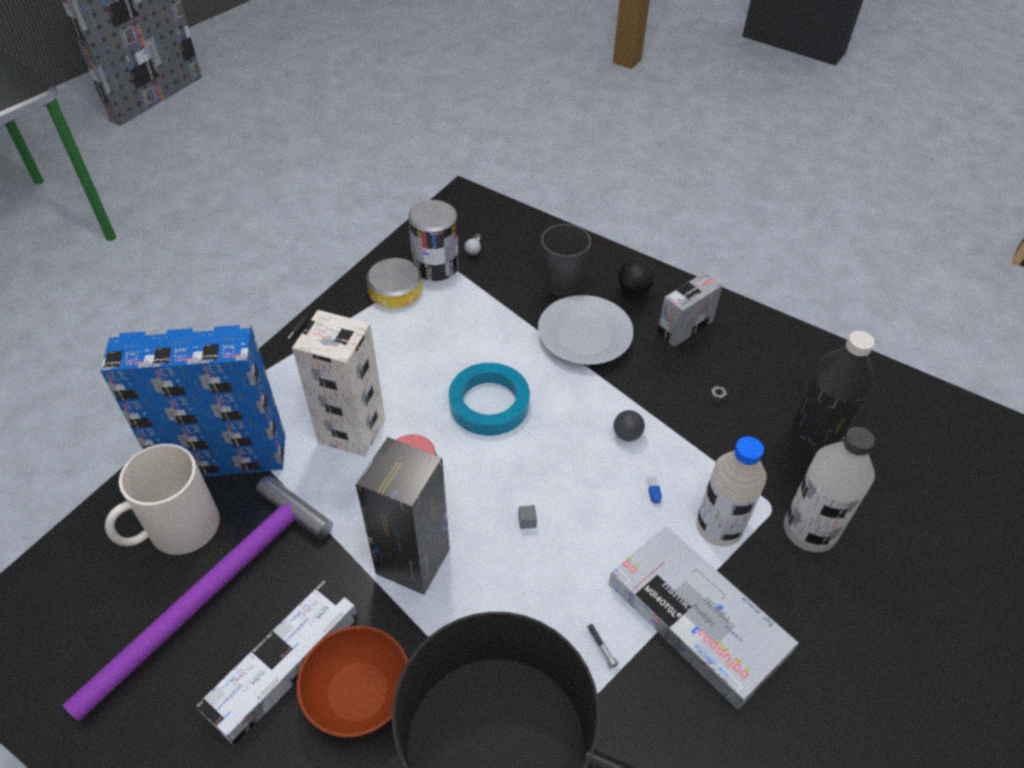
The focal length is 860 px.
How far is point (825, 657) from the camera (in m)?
0.98
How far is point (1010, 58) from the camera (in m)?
3.10
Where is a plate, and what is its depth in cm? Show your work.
Pixel: (585, 329)
Edges: (538, 329), (632, 329)
Span in pixels = 632 - 538 = 94 px
Real span ≈ 14.1 cm
Depth = focal length · real span / span in pixels = 860 · 14.1 / 94 = 129.0 cm
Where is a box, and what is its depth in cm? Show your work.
Pixel: (274, 663)
Edges: (261, 643), (297, 679)
Span in pixels = √((297 - 261)² + (679 - 643)²) = 51 px
Real span ≈ 5.6 cm
Depth = focal length · real span / span in pixels = 860 · 5.6 / 51 = 94.4 cm
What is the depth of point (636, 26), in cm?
288.6
